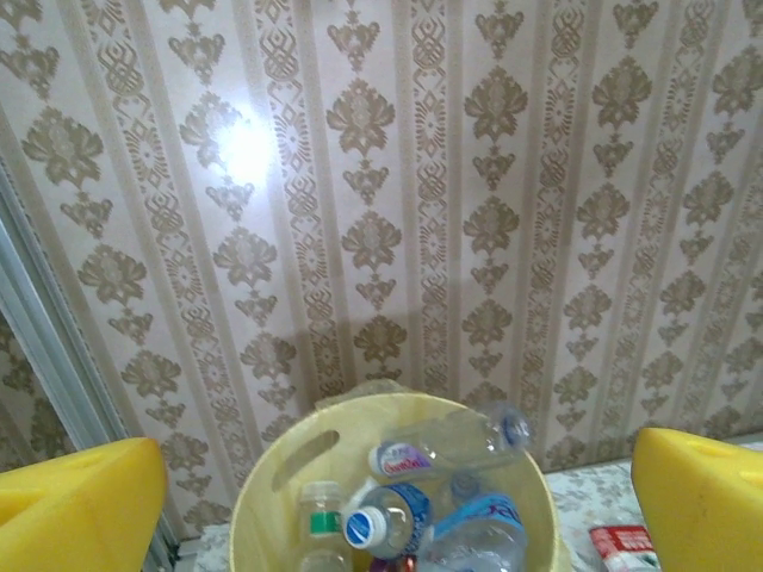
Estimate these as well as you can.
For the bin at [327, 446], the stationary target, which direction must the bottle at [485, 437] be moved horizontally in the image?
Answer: Left
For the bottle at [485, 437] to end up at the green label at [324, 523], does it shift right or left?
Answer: Left
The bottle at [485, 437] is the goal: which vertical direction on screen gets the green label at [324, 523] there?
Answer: Up
